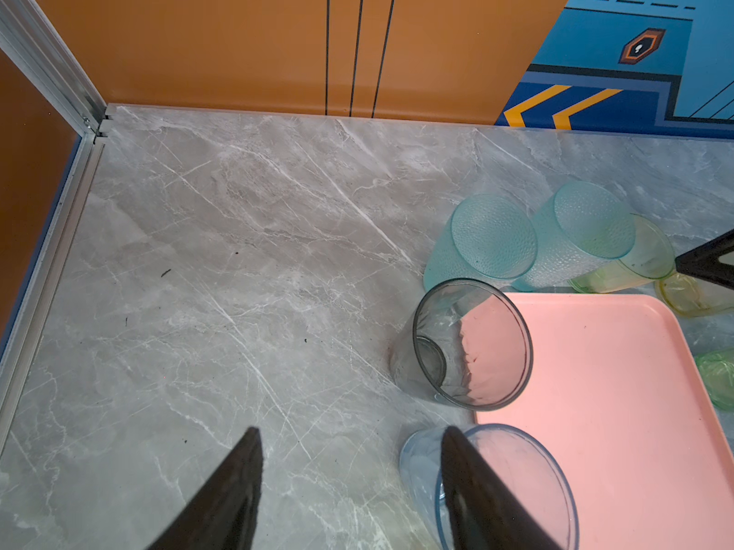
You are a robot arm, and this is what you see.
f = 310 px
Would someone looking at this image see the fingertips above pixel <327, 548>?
yep

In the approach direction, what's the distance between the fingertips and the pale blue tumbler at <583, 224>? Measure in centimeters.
20.8 cm

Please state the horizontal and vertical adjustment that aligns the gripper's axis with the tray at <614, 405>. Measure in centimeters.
right: 28.2 cm, down: 18.8 cm

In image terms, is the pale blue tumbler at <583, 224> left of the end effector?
nope

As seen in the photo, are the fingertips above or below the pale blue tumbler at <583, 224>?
below

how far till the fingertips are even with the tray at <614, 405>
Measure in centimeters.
17.5 cm

